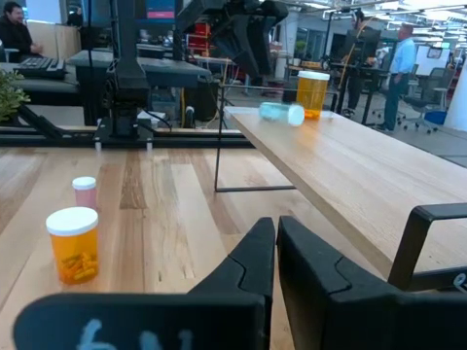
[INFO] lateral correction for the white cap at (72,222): left
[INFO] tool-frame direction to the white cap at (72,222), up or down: down
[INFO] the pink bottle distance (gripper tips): 14 in
